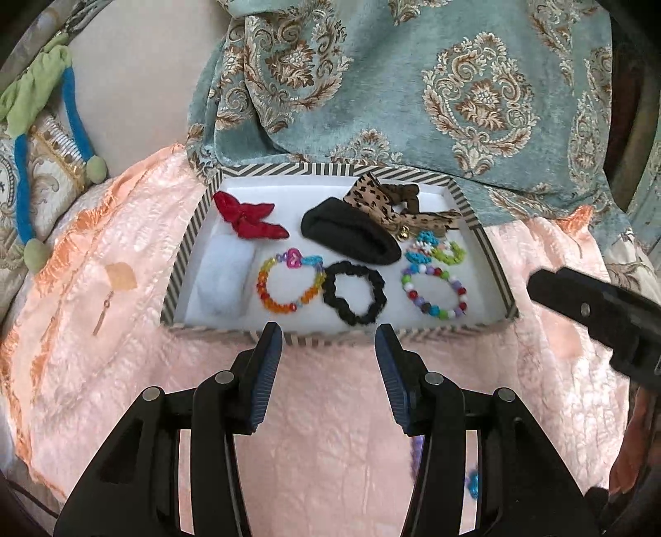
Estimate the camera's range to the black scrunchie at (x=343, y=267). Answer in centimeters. About 25.0 centimeters.
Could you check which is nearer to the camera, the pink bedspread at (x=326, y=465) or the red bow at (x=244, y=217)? The pink bedspread.
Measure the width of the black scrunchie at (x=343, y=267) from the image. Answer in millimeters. About 57 millimeters.
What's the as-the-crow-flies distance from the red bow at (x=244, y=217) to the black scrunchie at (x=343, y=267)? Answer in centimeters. About 10.8 centimeters.
